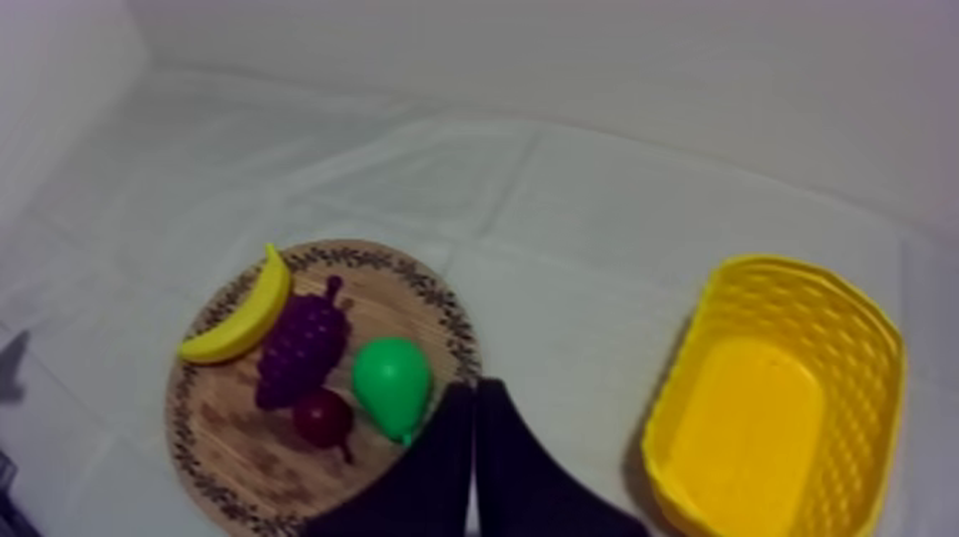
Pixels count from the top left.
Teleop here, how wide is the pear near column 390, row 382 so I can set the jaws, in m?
About 0.061 m across.
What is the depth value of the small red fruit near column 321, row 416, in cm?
Looks like 41.3 cm.
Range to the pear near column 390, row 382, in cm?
The depth is 41.3 cm.
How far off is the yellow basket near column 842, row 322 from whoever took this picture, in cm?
Roughly 40.0 cm.
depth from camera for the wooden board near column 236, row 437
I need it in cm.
I'd estimate 44.6 cm.
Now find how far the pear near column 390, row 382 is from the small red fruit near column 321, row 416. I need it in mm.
64 mm or so.
